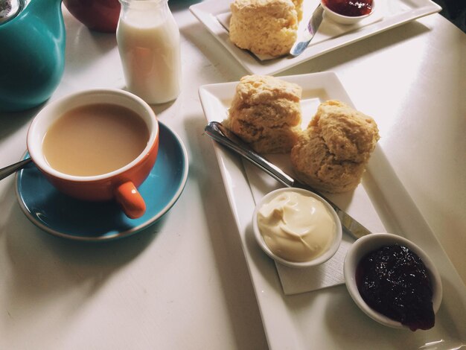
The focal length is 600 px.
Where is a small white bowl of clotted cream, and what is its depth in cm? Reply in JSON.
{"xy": [296, 227], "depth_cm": 47.8}
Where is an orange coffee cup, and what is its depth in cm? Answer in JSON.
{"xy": [109, 180], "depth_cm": 45.9}
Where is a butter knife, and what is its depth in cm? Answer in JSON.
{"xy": [277, 173], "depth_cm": 53.9}
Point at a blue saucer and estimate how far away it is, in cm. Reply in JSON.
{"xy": [104, 213], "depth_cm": 49.6}
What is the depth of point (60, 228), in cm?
47.9
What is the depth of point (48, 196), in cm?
50.2
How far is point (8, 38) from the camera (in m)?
0.528
